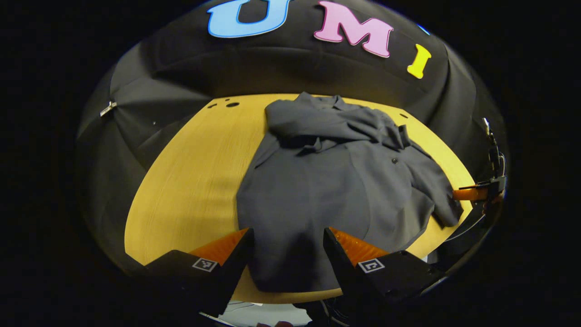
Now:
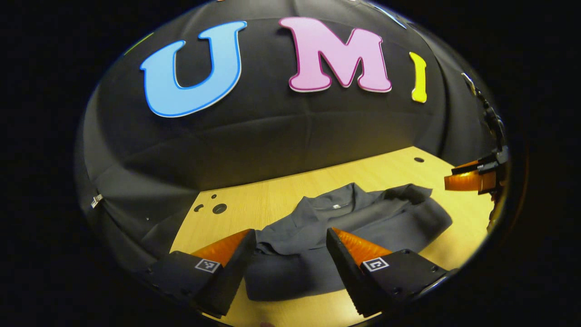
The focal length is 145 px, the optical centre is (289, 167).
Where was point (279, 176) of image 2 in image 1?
[286, 94]
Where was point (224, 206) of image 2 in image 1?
[236, 103]
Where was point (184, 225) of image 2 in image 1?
[196, 117]
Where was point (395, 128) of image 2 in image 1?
[386, 85]
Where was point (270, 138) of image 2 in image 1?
[290, 62]
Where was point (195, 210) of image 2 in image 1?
[208, 108]
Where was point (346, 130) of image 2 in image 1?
[346, 71]
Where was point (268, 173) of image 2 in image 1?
[279, 89]
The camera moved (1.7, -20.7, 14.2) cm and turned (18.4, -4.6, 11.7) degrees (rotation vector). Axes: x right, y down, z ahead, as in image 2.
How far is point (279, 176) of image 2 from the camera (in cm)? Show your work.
Same point in image 1: (286, 94)
Lens distortion: too large to triangulate
Estimated depth: about 53.1 cm
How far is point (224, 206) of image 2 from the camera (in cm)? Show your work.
Same point in image 1: (236, 103)
Lens distortion: too large to triangulate
Estimated depth: about 43.2 cm
